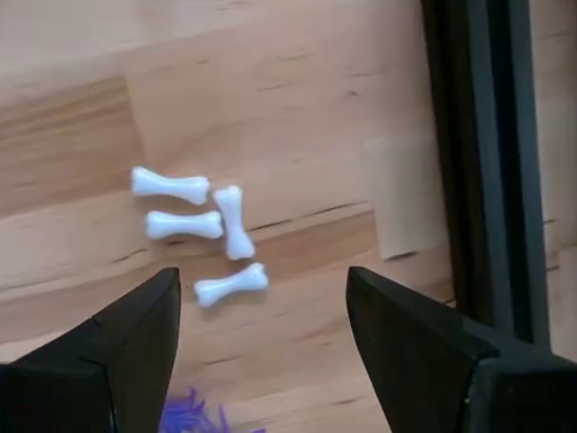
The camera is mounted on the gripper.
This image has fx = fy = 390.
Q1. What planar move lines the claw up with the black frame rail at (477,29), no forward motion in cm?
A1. 6.3 cm to the right and 6.7 cm up

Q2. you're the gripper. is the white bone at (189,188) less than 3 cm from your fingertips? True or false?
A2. False

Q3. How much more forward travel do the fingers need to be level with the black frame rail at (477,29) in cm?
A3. 3.2 cm

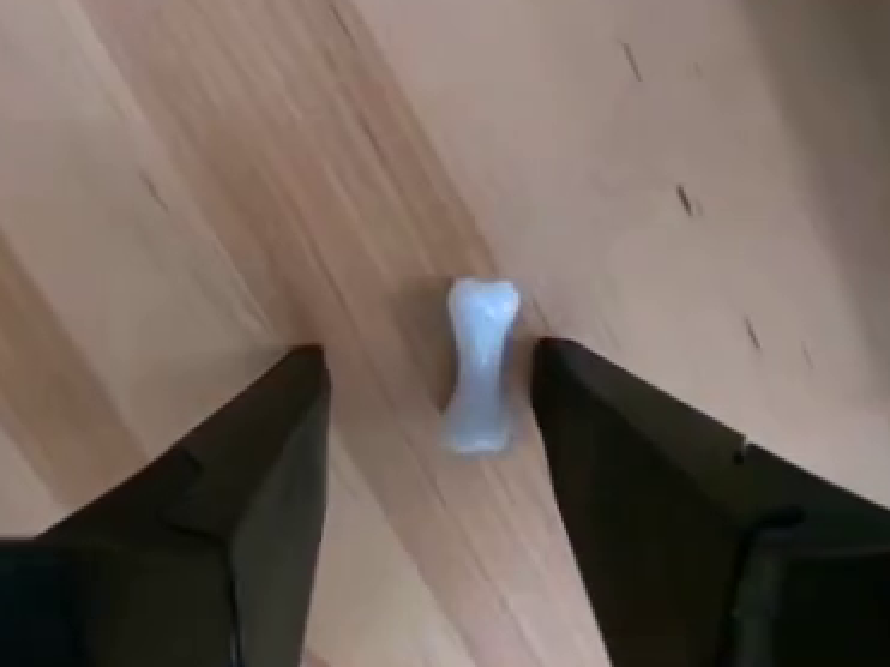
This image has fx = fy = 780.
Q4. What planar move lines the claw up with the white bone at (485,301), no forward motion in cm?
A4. 0.5 cm to the right and 1.1 cm up

